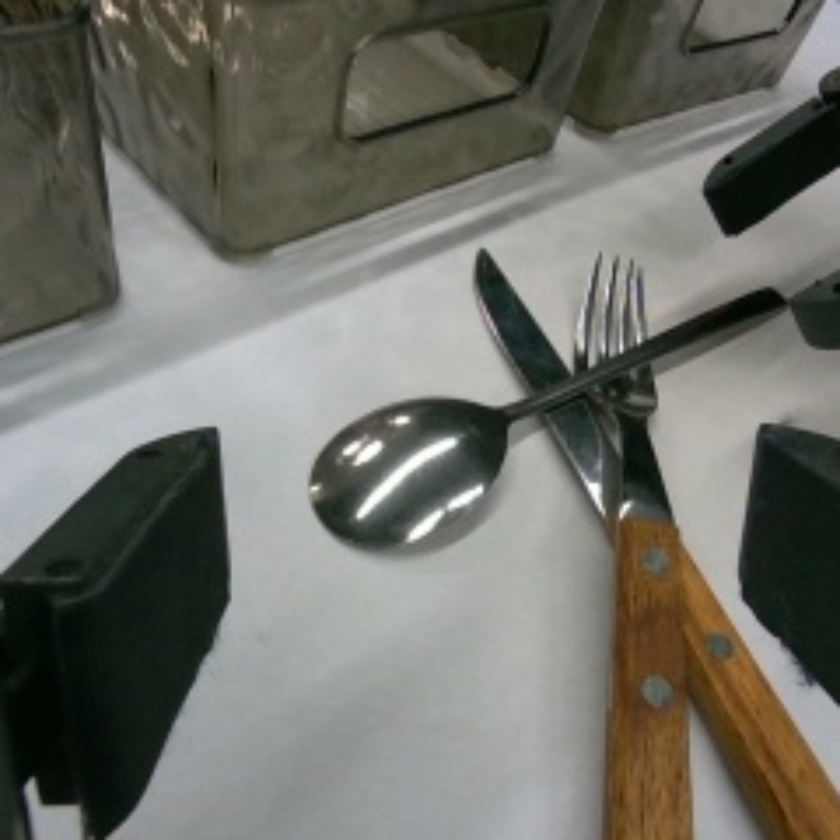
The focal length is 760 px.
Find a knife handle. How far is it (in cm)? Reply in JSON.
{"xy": [645, 796], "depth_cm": 13.4}
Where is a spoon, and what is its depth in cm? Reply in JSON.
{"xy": [407, 463], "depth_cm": 18.8}
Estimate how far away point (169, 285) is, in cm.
21.6
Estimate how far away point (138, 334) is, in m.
0.202
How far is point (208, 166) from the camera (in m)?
0.206
